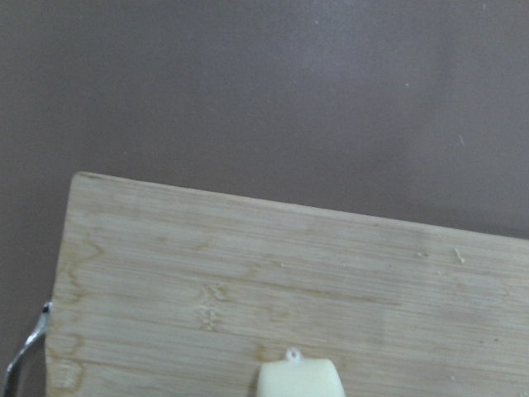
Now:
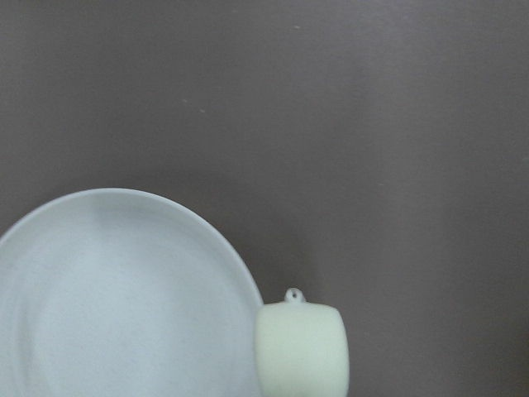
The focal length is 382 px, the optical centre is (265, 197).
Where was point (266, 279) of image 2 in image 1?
out of view
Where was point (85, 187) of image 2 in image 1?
out of view
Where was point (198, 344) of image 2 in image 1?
out of view
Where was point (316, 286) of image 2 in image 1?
out of view
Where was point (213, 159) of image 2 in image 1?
out of view
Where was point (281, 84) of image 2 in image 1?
out of view
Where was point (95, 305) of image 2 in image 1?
out of view
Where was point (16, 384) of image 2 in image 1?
out of view
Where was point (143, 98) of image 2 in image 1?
out of view
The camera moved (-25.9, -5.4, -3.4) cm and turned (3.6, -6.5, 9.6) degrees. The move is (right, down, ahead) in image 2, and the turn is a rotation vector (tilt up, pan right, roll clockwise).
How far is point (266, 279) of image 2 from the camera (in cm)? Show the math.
In image 1: out of view, so can't triangulate
Depth by eye ~ 25.6 cm
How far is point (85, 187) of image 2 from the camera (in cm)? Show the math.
In image 1: out of view, so can't triangulate
Depth by eye ~ 27.1 cm
